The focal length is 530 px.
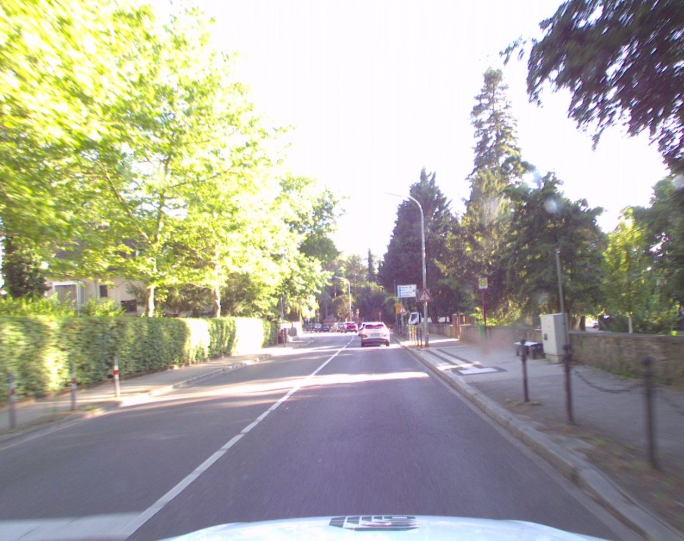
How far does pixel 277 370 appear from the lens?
19.1 metres

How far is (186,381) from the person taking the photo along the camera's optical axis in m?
16.0

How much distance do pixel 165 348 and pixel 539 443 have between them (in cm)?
1587

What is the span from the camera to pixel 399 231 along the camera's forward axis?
58375 millimetres

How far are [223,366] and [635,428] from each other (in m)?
17.9

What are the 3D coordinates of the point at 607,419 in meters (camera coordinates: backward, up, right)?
(-6.76, -1.96, 3.55)

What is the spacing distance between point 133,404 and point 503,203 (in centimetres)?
2203

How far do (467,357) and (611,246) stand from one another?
591 centimetres

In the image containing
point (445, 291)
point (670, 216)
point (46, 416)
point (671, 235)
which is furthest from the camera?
point (445, 291)

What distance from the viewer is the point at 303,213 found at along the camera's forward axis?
151 ft

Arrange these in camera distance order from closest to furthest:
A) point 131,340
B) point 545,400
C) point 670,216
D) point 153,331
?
point 545,400
point 670,216
point 131,340
point 153,331

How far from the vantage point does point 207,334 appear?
79.3 feet

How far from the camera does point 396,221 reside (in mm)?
59380

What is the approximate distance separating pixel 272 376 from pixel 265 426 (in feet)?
29.4

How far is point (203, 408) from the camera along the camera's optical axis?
1041 centimetres

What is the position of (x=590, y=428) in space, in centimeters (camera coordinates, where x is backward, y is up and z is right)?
(-631, -195, 311)

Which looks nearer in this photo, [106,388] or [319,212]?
[106,388]

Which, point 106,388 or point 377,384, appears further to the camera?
point 106,388

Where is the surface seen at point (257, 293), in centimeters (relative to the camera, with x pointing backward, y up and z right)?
(-3861, -167, -605)

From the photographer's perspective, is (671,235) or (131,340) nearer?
(671,235)

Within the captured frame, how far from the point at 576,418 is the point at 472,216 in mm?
23112

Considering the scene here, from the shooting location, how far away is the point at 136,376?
17.0 m

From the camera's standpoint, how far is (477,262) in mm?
27645
